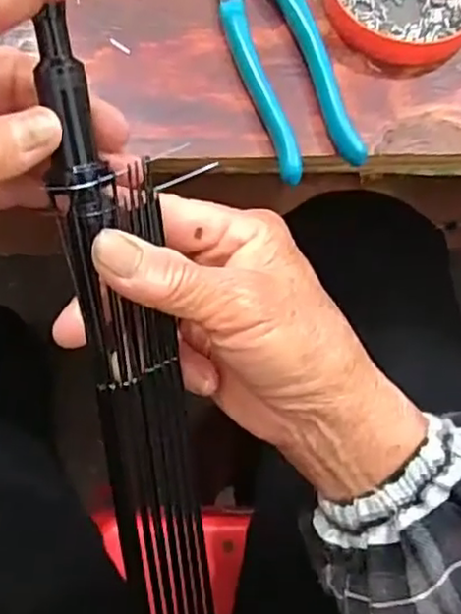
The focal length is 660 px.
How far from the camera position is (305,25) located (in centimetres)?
32.2

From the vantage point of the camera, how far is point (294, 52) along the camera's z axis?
1.082 ft

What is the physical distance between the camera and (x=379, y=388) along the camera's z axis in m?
0.262

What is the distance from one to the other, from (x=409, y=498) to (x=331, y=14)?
0.234m

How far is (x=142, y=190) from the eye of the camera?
0.253m

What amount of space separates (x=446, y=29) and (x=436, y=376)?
0.218m

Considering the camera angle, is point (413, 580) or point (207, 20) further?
point (207, 20)

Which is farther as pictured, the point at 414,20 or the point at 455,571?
the point at 414,20

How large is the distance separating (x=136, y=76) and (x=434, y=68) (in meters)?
0.148

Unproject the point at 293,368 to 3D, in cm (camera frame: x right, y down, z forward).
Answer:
(2.3, 2.3, 24.4)

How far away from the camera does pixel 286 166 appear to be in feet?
0.992

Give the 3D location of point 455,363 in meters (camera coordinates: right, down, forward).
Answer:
(0.151, 0.038, 0.457)

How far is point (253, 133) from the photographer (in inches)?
12.48

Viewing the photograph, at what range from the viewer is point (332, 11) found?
334 mm

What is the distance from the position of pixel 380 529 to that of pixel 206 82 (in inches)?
8.56

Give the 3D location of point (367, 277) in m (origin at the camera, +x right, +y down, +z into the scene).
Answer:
(0.095, -0.021, 0.470)

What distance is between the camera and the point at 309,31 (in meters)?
0.322

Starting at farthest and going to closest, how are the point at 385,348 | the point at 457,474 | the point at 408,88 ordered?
1. the point at 385,348
2. the point at 408,88
3. the point at 457,474

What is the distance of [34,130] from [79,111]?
0.021m

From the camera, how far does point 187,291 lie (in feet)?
0.787

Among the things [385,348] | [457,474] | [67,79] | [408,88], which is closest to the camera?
[67,79]

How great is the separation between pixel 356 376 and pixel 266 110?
0.445 ft

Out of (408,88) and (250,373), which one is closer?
(250,373)
